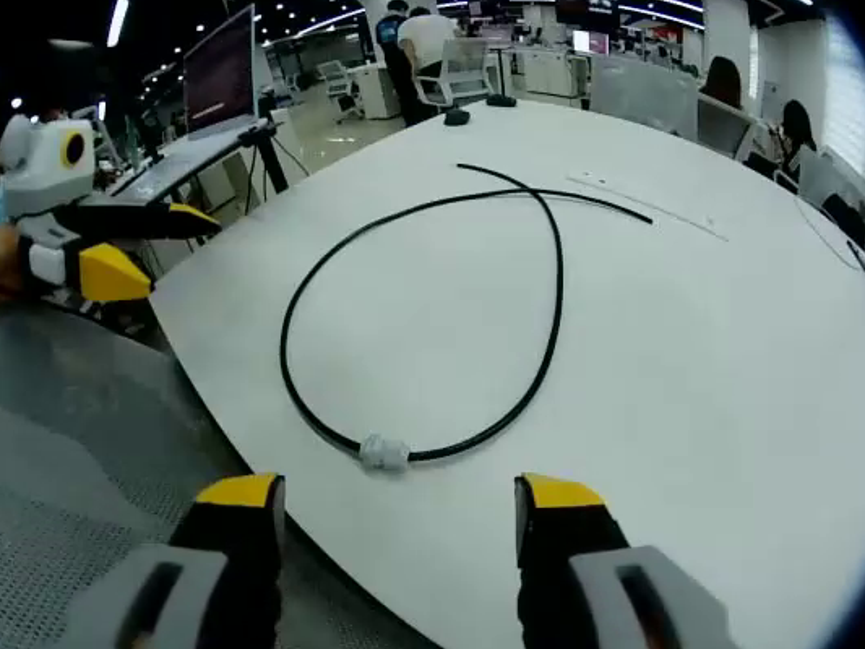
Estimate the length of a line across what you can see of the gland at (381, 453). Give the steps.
True size ≈ 3.3 cm
Edges: (359, 453), (408, 453)
Apparent size = 408 - 359 = 49 px
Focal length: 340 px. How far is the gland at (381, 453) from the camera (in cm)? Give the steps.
Depth = focal length · true size / apparent size = 340 · 3.3 / 49 = 22.9 cm
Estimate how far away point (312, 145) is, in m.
3.340
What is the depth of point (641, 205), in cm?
39.2
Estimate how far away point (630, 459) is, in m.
0.188
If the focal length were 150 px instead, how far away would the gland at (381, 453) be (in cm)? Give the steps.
Depth = focal length · true size / apparent size = 150 · 3.3 / 49 = 10.1 cm
